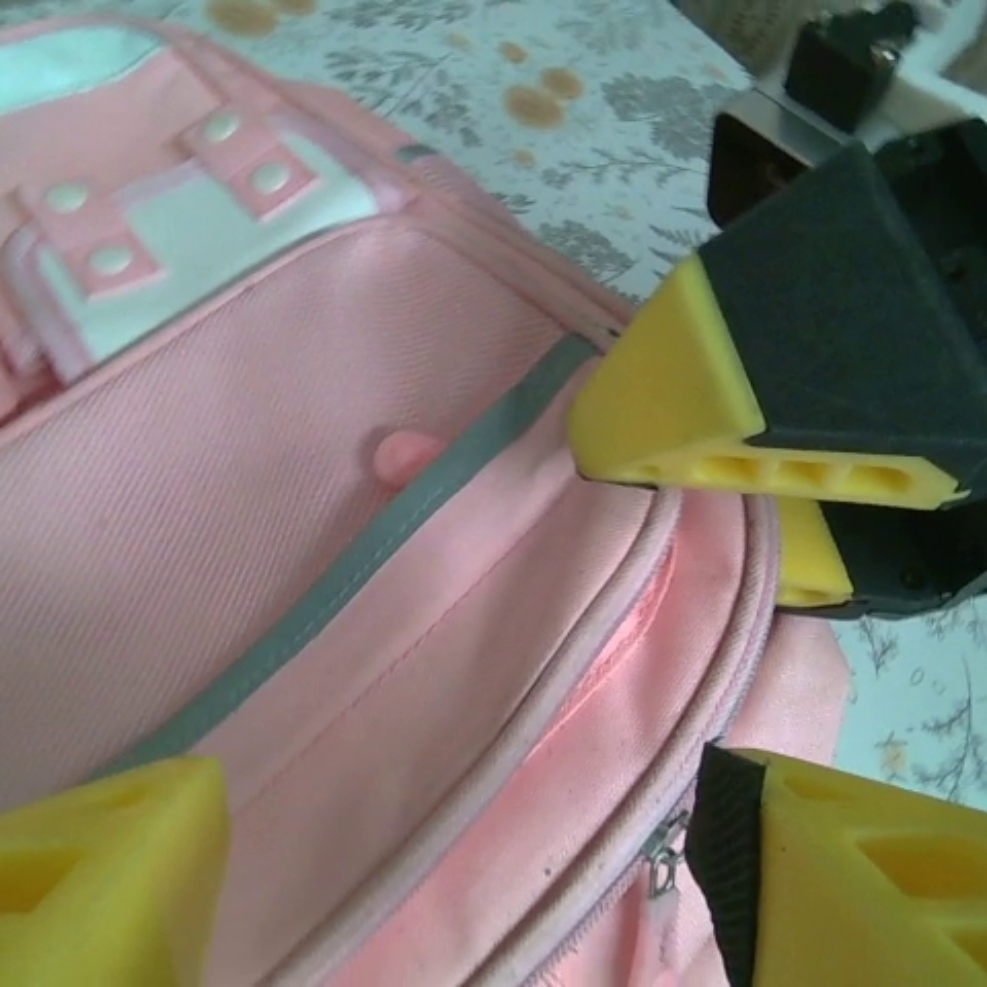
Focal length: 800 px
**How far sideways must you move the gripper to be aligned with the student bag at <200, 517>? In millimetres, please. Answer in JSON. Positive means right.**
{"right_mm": -70}

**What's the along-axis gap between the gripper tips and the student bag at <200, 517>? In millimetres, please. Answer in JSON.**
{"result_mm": 121}

